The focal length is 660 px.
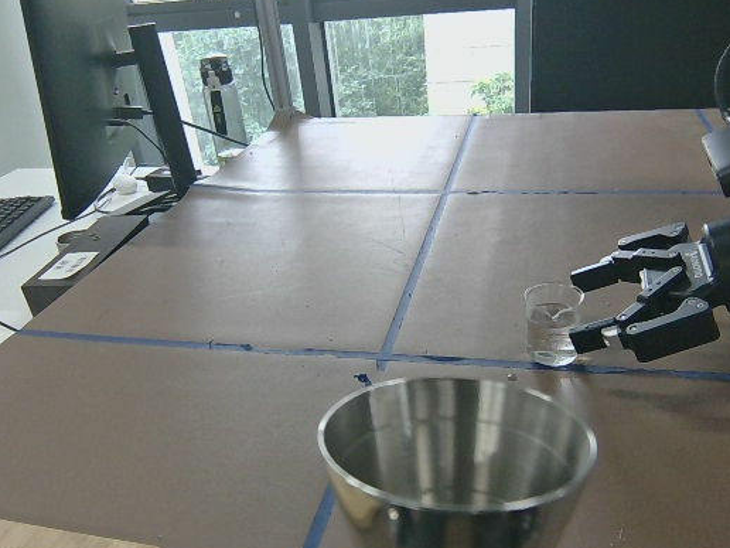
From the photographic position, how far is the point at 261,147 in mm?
1219

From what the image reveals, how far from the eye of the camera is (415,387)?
285mm

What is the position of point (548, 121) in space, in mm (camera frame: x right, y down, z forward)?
(333, -278, 1194)

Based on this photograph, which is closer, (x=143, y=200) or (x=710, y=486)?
(x=710, y=486)

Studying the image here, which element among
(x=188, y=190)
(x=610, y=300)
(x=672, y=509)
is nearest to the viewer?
(x=672, y=509)

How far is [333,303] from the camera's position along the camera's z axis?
696 mm

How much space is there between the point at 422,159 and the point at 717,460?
725 mm

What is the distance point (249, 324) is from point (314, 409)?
6.45 inches

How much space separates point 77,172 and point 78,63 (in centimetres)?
14.7

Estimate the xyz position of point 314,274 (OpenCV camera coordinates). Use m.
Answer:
(-0.057, 0.000, 0.759)

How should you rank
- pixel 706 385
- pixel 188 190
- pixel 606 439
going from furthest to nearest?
pixel 188 190
pixel 706 385
pixel 606 439

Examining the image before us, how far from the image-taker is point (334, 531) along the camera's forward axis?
43.0 cm

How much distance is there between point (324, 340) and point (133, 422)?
18.4cm

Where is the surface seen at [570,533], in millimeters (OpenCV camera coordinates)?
(131, 165, 408)

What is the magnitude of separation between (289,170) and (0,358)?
0.549 meters

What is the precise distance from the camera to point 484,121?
1233 millimetres

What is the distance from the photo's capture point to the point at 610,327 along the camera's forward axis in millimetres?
510

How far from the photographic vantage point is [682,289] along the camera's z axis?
1.596 feet

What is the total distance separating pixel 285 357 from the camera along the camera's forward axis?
61.7 centimetres

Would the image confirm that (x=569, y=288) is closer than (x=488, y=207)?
Yes

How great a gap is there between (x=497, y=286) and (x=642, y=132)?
1.865 feet

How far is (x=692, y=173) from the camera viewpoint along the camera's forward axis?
0.910 m

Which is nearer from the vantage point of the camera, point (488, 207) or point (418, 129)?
point (488, 207)
